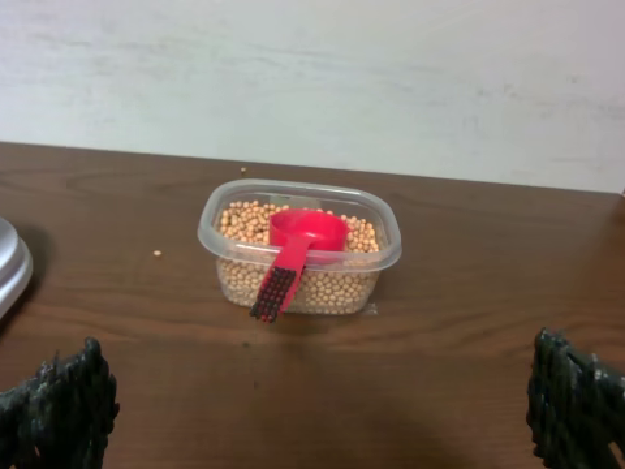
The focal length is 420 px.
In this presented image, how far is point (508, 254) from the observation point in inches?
18.29

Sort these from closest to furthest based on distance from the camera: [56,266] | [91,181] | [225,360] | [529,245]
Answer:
[225,360] < [56,266] < [529,245] < [91,181]

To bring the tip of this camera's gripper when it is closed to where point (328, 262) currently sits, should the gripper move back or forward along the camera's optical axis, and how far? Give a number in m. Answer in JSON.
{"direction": "forward", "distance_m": 0.208}

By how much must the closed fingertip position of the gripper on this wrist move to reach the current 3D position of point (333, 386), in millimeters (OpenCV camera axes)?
(15, 72, 201)

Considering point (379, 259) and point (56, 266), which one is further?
point (56, 266)

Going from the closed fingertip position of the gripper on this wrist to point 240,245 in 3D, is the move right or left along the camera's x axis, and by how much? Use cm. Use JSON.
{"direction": "left", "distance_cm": 5.1}

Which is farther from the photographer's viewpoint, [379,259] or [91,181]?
[91,181]

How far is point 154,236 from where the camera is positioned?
1.413 ft

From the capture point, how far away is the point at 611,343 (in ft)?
1.17

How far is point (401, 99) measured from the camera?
0.57 meters

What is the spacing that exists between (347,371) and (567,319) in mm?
217

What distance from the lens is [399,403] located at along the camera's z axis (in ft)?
0.94

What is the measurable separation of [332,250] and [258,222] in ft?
0.27

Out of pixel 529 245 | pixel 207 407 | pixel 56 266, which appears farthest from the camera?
pixel 529 245

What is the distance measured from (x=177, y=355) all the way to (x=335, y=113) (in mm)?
391

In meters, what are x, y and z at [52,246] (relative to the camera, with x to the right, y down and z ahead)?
(-0.248, 0.012, 0.401)

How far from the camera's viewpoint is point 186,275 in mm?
383

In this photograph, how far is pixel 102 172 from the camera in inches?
21.34

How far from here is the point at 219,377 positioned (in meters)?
0.29

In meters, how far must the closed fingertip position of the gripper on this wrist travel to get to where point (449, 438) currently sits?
0.22

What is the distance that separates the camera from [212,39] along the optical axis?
52.0cm

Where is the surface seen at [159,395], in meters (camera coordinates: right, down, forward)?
(-0.100, 0.106, 0.277)

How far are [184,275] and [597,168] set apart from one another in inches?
24.34

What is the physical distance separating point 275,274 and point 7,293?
207 mm

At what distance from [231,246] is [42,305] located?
168 millimetres

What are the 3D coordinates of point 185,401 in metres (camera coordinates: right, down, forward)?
(-0.083, 0.109, 0.275)

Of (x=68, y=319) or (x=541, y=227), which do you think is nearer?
(x=68, y=319)
